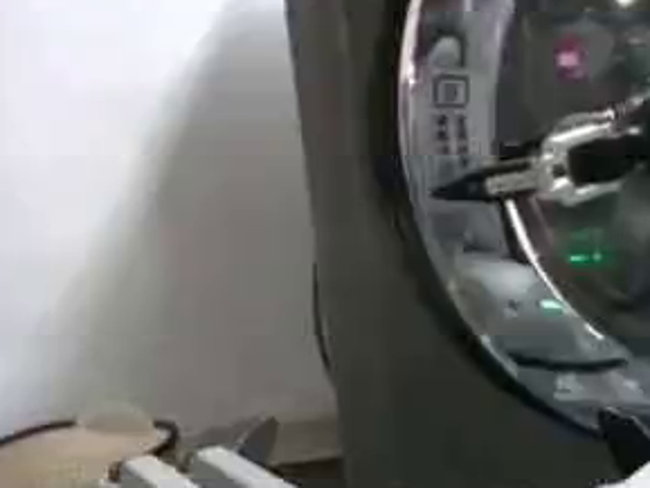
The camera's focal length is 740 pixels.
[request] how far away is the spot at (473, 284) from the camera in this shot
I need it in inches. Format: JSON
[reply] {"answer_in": 20.8}
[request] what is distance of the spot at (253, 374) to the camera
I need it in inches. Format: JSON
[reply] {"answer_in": 60.6}
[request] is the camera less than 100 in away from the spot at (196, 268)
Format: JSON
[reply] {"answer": true}
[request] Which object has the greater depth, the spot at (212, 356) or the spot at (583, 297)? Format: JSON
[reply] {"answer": "spot at (212, 356)"}
